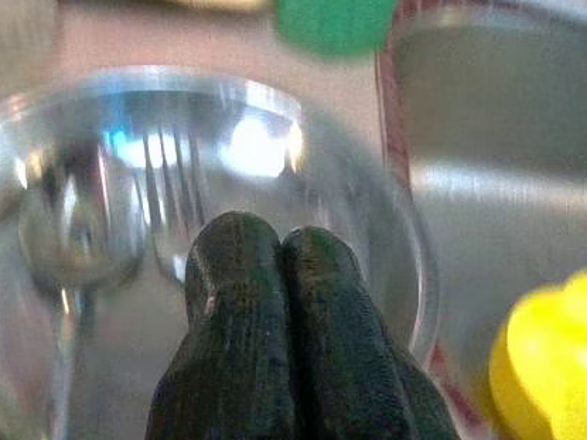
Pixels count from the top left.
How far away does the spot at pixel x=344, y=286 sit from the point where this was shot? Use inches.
3.1
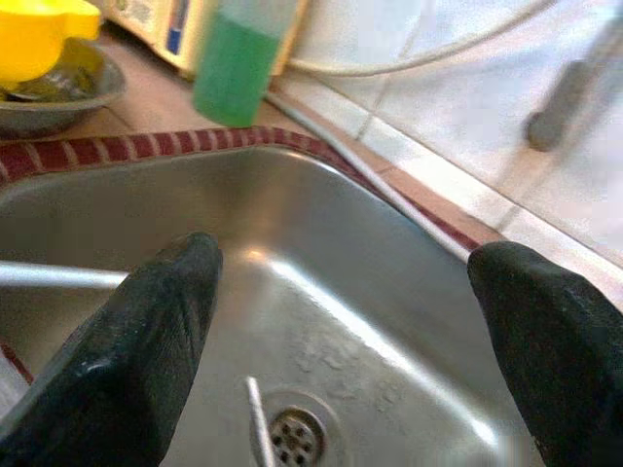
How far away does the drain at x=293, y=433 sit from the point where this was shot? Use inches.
12.6
